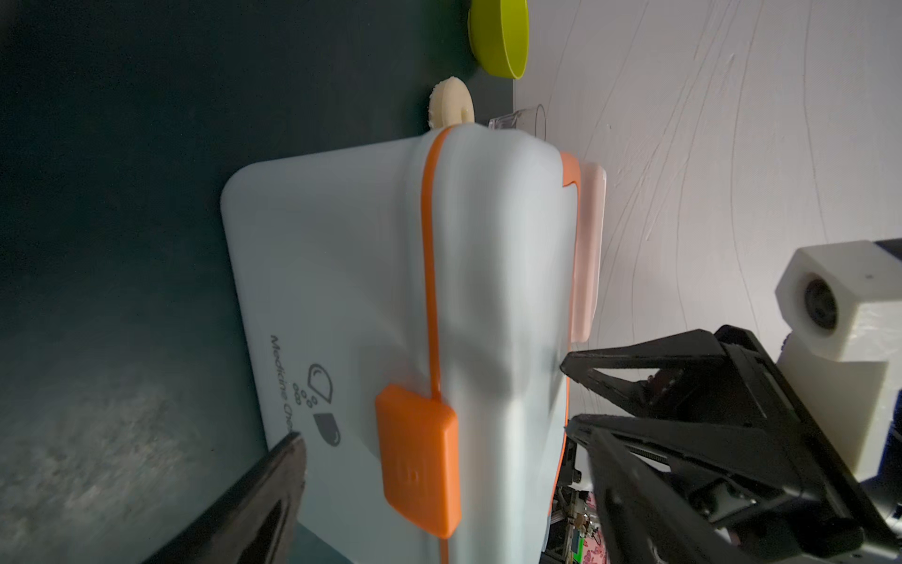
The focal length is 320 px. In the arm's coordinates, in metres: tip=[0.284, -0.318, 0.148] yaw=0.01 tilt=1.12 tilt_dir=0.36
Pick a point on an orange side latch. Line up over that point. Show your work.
Orange side latch: pixel (420, 455)
Where the gripper would land: (204, 362)
Gap right in the picture ≈ 0.016 m
Gap up in the picture ≈ -0.018 m
Picture right, in the arm's axes = (cos(yaw), sin(yaw)) = (cos(0.01), sin(0.01)) = (1.000, 0.010)
Picture up, in the arm's axes = (-sin(yaw), cos(yaw)) = (-0.010, 1.000)
Move = gap right × picture right + gap up × picture up = 0.016 × (1.000, 0.010) + (-0.018) × (-0.010, 1.000) = (0.016, -0.018) m
Target = tip + move = (0.284, -0.318) + (0.016, -0.018) = (0.300, -0.336) m
Distance to move = √(0.016² + (-0.018)²) = 0.024 m
Lined up to begin with (within 0.02 m)? 0.024 ≥ 0.02, so no
